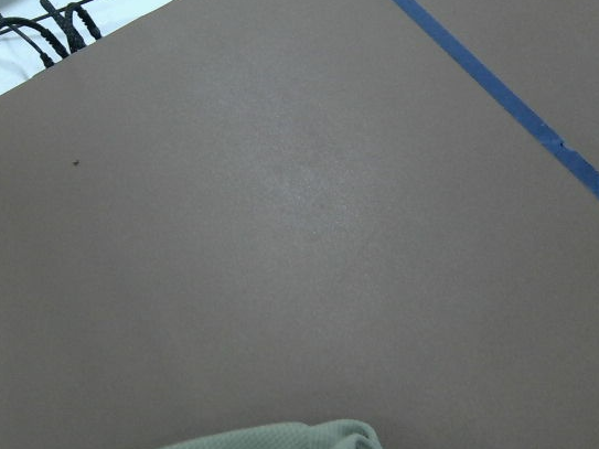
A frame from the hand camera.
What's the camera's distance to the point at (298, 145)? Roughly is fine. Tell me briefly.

The point at (298, 145) is at a depth of 27 cm.

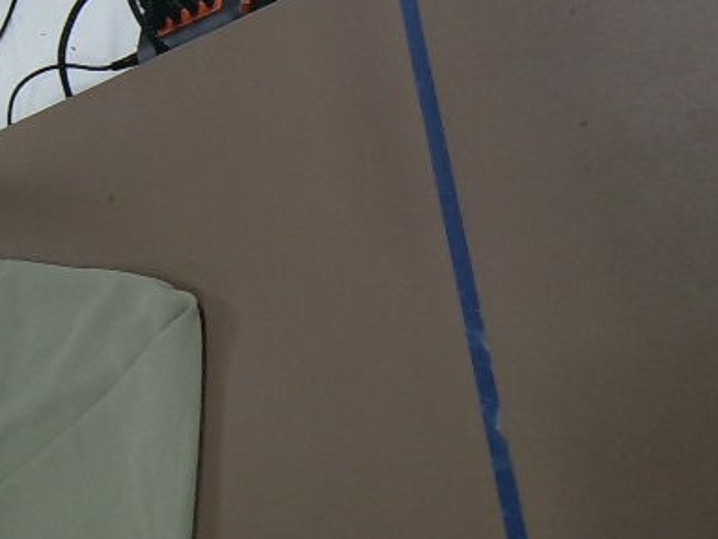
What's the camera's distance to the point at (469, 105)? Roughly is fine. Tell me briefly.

The point at (469, 105) is at a depth of 44 cm.

